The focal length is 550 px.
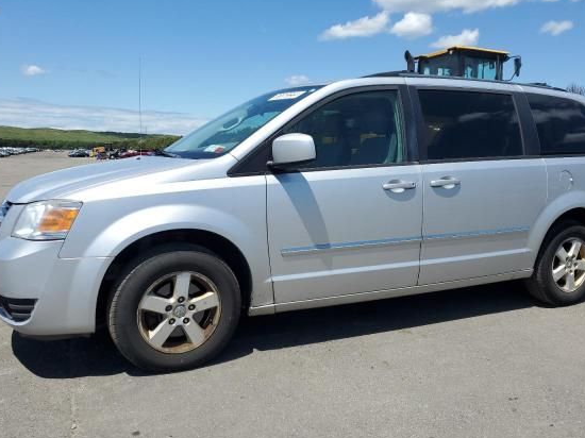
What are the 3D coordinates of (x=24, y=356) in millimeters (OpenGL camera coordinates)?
(-1790, -921, -3769)

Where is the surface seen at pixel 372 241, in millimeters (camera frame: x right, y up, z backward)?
(570, -162, -3902)

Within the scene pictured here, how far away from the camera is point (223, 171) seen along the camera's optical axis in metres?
3.53

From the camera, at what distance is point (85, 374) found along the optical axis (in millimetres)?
3502

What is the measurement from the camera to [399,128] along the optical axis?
4.08 meters

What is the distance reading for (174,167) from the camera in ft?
11.5

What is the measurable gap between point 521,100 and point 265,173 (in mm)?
2510

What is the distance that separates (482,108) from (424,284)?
5.02ft

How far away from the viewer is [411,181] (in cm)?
398

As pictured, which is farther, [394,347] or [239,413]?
[394,347]

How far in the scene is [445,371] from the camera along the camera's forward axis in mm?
3518

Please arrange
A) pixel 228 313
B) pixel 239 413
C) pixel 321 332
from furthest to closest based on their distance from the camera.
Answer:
pixel 321 332
pixel 228 313
pixel 239 413

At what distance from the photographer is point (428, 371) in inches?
138

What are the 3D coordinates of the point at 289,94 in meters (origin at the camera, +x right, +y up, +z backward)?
(-0.02, 0.95, -4.15)

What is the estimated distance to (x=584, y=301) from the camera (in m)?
5.08

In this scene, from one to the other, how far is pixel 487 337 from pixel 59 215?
10.2ft

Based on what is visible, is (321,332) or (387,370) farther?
(321,332)

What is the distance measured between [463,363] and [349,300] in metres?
0.87

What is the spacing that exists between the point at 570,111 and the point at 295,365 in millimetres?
3429

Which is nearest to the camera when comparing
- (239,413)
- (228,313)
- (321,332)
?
(239,413)

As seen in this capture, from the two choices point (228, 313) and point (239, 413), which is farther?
point (228, 313)

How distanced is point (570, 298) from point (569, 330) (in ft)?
2.21

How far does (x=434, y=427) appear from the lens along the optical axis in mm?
2851
